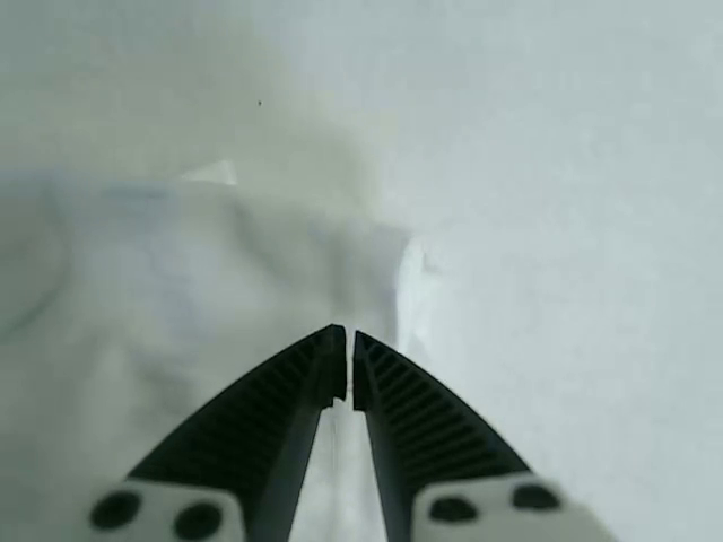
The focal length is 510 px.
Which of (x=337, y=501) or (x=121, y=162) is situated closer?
(x=121, y=162)

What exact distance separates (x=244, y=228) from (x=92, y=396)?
88mm

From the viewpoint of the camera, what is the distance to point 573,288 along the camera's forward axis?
168mm

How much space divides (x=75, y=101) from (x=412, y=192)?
10.5cm

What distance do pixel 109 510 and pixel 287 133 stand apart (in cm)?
11.2

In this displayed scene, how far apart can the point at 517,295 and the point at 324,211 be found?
0.227 feet

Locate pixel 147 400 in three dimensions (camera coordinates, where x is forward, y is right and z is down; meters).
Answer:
(0.186, -0.082, 0.047)

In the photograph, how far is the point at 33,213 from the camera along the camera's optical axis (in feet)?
0.539

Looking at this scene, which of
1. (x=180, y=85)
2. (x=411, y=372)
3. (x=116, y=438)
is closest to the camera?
(x=411, y=372)

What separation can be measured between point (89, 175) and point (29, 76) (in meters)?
0.032

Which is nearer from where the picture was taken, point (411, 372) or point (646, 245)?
point (411, 372)

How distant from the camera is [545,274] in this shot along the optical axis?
166mm

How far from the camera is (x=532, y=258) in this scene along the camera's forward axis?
165 millimetres

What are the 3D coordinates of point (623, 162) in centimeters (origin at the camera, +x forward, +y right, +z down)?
(15.4, 7.5, -3.3)

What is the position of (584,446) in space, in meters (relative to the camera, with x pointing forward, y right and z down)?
(0.188, 0.078, 0.065)

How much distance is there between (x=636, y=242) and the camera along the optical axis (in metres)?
0.162

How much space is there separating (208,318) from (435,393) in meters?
0.097

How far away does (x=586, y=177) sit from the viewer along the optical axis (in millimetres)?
156

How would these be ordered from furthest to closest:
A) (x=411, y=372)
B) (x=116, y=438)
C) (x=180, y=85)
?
1. (x=116, y=438)
2. (x=180, y=85)
3. (x=411, y=372)

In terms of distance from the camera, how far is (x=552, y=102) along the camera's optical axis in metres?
0.149

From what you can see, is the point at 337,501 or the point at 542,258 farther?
the point at 337,501

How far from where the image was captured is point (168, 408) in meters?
0.188

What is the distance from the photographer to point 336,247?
0.165m
